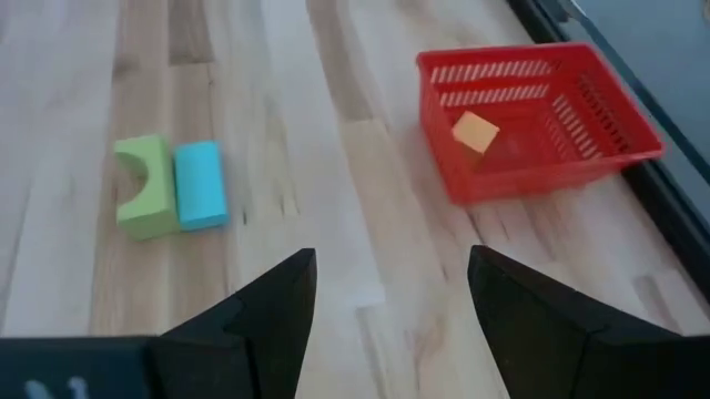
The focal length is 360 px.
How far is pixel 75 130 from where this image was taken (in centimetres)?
26.9

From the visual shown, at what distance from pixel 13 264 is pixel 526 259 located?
1.091 feet

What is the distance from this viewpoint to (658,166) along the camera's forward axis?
0.953 feet

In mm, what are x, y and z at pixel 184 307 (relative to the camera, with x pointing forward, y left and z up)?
(218, 105, -64)

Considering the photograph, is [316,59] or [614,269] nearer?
[614,269]

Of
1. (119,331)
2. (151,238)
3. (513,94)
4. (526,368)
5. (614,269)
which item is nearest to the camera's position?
(526,368)

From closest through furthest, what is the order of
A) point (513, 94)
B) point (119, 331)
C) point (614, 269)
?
point (119, 331) < point (614, 269) < point (513, 94)

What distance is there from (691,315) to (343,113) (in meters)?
0.294

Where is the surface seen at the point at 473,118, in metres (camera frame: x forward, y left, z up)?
(0.274, -0.087, 0.064)

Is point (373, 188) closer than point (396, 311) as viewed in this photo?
No

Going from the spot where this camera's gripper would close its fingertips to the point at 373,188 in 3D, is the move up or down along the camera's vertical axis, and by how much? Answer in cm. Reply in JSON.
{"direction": "up", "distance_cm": 2.8}

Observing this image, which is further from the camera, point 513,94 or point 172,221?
point 513,94

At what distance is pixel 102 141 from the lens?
0.267 m

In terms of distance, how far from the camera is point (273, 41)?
33.8 centimetres

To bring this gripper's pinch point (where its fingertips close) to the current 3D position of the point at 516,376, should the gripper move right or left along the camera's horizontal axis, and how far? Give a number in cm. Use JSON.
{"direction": "right", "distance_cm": 2.5}

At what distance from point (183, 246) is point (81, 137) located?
0.405 feet

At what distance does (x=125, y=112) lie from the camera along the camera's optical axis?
0.924 ft

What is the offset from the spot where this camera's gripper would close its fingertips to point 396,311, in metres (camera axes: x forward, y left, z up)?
(0.121, -0.014, -0.052)

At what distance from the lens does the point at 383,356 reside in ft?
0.712

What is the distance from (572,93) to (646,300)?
0.172m

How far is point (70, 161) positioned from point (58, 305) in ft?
0.344

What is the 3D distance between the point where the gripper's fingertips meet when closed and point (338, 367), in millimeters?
131

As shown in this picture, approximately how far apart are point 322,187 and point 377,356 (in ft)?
0.398

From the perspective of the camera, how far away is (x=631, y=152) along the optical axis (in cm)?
26.4

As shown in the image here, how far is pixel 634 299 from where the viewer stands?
252 millimetres

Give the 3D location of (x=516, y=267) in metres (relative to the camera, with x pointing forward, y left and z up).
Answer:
(0.089, -0.039, -0.016)

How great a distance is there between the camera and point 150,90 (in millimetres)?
295
